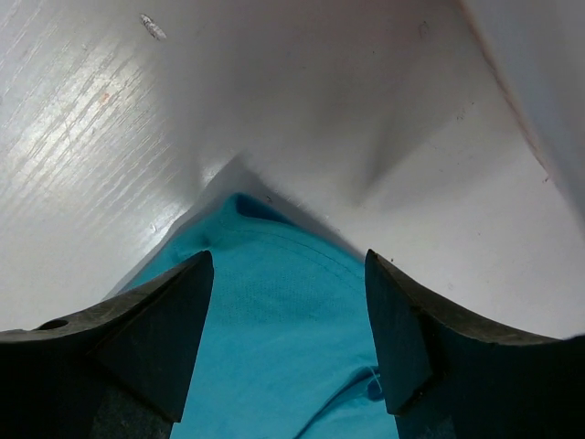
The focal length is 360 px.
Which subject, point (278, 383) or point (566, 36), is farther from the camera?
point (278, 383)

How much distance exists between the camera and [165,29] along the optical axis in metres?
0.10

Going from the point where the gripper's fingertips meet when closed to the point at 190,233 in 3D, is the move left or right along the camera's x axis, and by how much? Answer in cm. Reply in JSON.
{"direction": "left", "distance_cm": 4.0}

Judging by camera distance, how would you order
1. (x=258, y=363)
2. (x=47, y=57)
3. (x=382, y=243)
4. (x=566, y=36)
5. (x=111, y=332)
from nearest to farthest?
(x=111, y=332)
(x=47, y=57)
(x=566, y=36)
(x=382, y=243)
(x=258, y=363)

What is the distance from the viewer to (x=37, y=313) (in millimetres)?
163

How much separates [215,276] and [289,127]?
79mm

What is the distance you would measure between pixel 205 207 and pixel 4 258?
0.274ft

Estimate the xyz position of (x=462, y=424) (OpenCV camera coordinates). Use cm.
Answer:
(2.9, 3.7, 6.4)

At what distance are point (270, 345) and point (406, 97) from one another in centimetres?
15.1

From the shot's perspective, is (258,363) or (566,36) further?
(258,363)

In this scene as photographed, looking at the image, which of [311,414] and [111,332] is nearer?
[111,332]

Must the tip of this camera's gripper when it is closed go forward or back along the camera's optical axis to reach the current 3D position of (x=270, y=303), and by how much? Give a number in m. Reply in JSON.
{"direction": "forward", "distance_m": 0.035}

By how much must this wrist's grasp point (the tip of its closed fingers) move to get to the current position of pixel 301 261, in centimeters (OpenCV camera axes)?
(0.6, 0.2, 2.2)

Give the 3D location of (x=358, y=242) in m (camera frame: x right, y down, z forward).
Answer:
(0.028, 0.012, 0.171)

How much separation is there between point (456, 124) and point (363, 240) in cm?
6.4

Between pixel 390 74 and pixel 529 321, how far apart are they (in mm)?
211

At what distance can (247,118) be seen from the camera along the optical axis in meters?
0.12

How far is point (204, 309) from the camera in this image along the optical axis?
5.39 inches

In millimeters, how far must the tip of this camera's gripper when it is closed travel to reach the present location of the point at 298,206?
24

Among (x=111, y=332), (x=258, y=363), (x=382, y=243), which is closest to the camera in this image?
(x=111, y=332)

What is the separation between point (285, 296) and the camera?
0.18 metres

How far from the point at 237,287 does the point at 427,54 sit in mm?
127

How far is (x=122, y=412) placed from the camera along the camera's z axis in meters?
0.08

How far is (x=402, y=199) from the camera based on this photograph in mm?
159

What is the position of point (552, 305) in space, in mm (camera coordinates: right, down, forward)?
(167, 58, 235)

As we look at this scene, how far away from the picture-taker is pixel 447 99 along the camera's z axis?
13.3 centimetres

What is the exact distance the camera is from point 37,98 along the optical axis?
11.0cm
